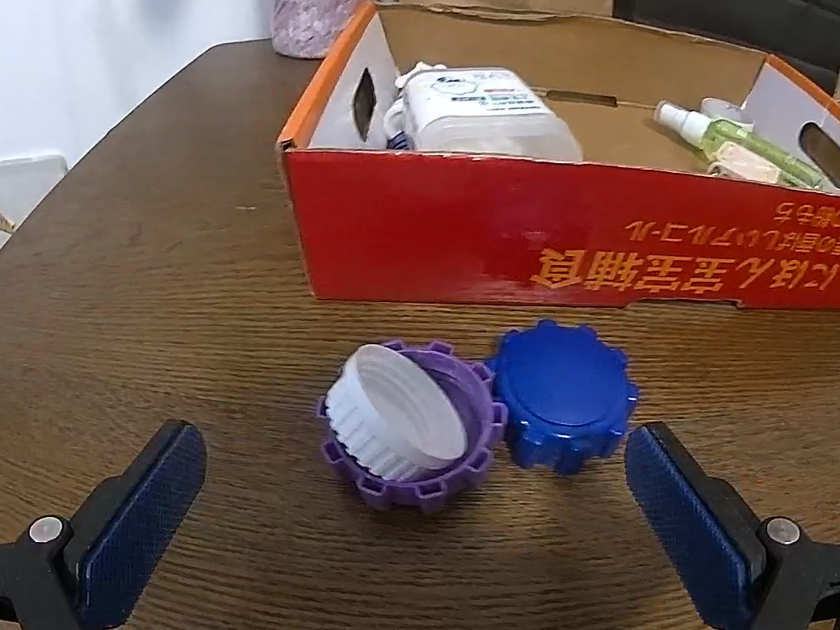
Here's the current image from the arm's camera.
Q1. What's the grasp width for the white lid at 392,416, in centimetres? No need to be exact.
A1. 4

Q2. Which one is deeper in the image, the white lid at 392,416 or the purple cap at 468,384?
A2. purple cap

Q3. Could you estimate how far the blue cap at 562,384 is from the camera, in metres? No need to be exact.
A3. 0.15

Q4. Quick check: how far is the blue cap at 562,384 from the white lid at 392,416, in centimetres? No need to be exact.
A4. 6

